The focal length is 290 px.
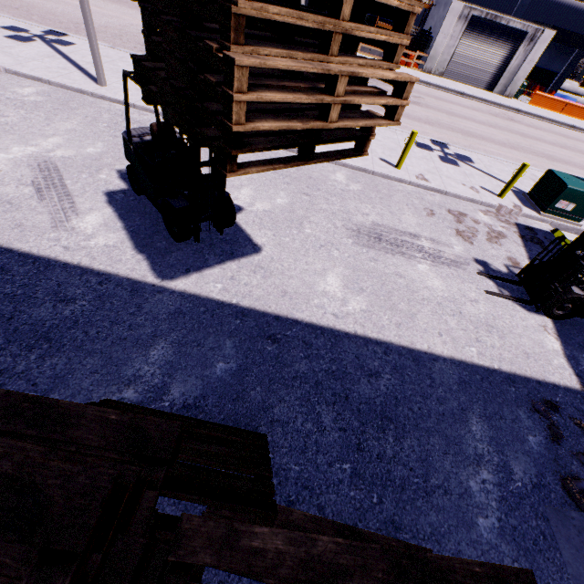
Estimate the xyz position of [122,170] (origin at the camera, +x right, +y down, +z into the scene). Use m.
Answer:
(-3.91, -2.81, 6.75)

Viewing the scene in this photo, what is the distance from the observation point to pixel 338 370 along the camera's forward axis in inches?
174

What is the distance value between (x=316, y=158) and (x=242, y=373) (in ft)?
9.49

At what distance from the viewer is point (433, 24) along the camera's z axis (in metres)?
27.5

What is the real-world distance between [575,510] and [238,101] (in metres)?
6.02

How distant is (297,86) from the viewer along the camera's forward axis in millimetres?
2447

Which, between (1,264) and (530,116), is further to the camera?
(530,116)

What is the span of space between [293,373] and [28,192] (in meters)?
6.10

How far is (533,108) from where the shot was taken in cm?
2652

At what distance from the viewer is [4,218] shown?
16.5 feet

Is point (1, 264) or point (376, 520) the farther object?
point (1, 264)

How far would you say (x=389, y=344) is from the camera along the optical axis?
495 cm

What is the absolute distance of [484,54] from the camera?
84.8ft

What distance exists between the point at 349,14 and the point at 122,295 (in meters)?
4.38

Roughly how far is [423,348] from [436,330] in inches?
22.7

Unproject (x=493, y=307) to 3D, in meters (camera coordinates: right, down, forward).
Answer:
(4.29, 0.32, 6.22)

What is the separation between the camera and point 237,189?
23.7 ft

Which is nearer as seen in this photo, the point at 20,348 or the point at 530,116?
the point at 20,348

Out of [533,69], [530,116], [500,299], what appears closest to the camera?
[500,299]

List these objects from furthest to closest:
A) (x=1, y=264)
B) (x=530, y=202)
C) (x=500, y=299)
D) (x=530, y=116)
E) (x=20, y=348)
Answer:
(x=530, y=116)
(x=530, y=202)
(x=500, y=299)
(x=1, y=264)
(x=20, y=348)

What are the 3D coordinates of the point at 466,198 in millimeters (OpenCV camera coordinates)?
(5751, -3078, 9609)

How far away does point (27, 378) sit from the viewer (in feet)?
11.4

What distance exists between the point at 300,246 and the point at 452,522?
4.91 m
